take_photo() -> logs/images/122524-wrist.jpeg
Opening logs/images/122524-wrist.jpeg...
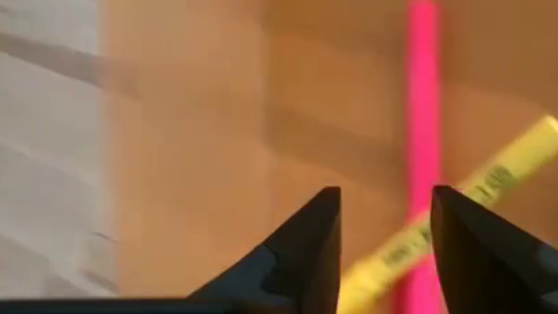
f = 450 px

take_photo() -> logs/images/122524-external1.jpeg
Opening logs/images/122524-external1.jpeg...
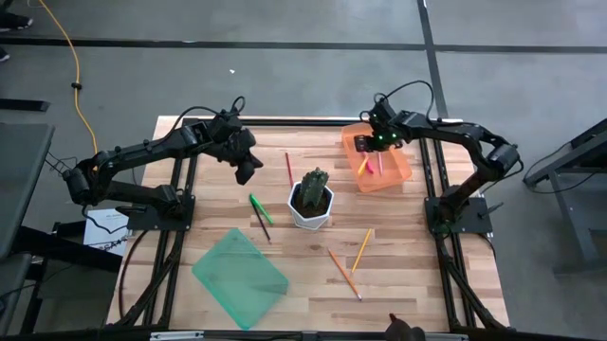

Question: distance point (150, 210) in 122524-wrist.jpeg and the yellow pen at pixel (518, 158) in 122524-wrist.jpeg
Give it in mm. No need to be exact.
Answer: 152 millimeters

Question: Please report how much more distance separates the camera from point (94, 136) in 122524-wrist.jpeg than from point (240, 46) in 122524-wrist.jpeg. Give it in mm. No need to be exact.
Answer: 40 millimeters

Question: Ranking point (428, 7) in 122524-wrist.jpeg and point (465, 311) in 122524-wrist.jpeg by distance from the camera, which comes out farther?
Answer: Point (428, 7) in 122524-wrist.jpeg

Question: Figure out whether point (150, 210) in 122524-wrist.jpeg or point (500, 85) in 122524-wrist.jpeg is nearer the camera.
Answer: Point (500, 85) in 122524-wrist.jpeg

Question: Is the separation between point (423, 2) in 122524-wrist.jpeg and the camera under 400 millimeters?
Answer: Yes

